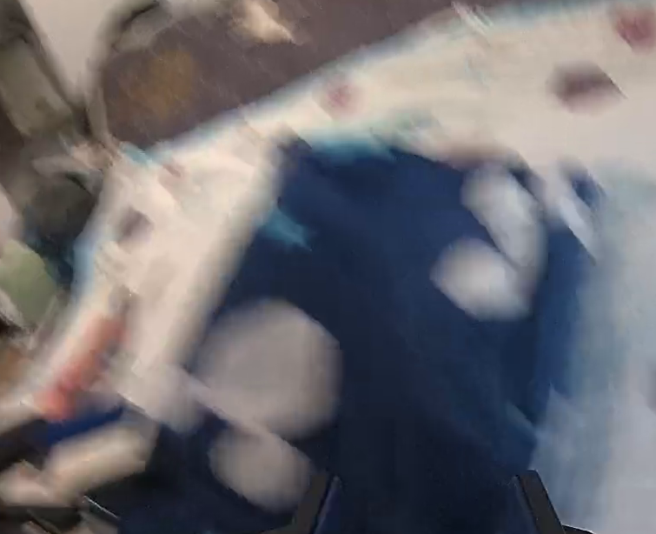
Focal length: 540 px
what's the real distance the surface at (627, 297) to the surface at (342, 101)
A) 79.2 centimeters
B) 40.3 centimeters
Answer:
A)
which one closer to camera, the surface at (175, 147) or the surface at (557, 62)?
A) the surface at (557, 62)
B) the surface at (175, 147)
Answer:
A)
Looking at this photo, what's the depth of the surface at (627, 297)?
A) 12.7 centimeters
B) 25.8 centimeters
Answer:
B)
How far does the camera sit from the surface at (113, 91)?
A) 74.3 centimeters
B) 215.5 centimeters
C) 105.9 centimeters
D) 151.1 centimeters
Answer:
D)
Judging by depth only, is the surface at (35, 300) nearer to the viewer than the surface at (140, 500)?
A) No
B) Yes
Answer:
A)
